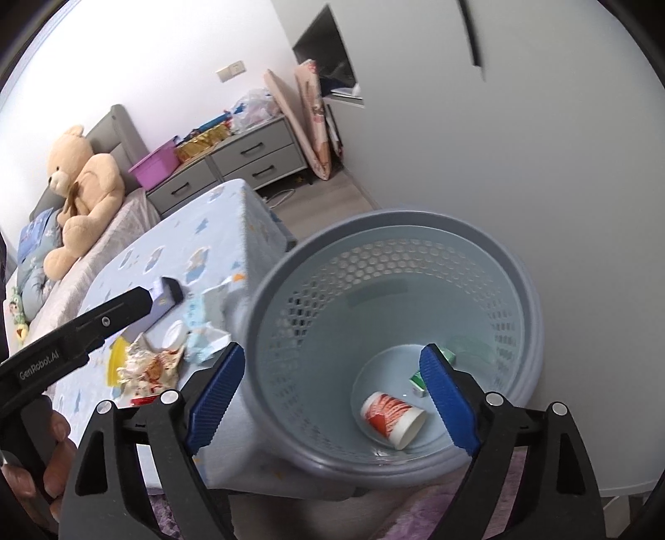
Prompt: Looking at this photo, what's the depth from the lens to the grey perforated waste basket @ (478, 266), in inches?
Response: 8.9 inches.

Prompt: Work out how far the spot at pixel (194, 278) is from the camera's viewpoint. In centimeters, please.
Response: 35.7 centimeters.

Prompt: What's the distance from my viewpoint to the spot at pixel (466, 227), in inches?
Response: 8.6 inches.

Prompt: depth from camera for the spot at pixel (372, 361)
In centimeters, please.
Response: 41.8 centimeters.

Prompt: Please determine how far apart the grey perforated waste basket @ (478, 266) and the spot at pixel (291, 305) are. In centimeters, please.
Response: 20.5 centimeters.

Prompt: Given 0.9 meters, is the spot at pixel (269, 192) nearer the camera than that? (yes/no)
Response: No.

